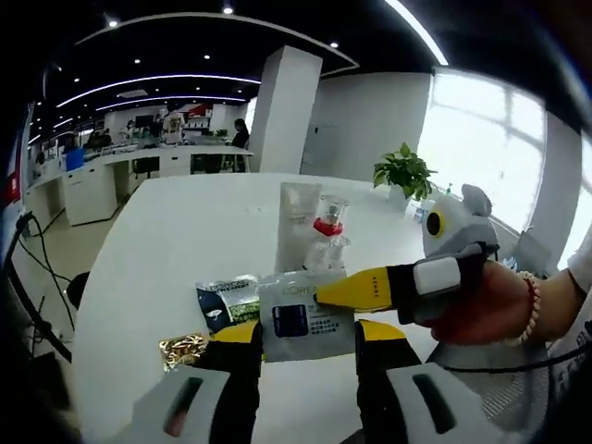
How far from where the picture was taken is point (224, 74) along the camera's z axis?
10.207 ft

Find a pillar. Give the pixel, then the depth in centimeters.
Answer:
(277, 111), 228.6 centimeters

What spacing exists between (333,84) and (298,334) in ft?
12.84

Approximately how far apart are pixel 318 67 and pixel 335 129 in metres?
1.13

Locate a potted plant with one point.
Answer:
(403, 173)

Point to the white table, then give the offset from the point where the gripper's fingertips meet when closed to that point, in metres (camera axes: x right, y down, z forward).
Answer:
[166, 249], offset (-0.292, -0.018, 0.218)

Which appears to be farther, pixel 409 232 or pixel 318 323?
pixel 409 232

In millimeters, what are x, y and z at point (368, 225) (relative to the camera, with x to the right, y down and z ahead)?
(230, -31, 679)

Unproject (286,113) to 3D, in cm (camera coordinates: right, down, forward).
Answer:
(-26.0, -169.5, 236.5)

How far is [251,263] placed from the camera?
0.37 m

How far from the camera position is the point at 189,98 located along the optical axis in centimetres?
379.9

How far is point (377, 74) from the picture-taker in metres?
2.11

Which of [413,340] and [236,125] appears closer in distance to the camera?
[413,340]

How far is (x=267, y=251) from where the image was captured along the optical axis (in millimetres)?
420

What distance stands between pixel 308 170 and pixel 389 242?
319.7cm

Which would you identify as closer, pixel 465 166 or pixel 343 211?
pixel 343 211

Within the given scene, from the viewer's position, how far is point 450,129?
160.5 cm

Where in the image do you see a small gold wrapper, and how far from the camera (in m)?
(182, 347), 0.181 m

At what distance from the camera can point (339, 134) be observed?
288.3 cm

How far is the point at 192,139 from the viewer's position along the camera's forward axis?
2993 mm

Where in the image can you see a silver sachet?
(298,300)

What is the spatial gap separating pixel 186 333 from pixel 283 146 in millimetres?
2783

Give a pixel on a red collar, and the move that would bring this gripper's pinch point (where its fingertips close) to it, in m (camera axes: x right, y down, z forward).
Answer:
(326, 226), offset (0.034, -0.061, 0.151)
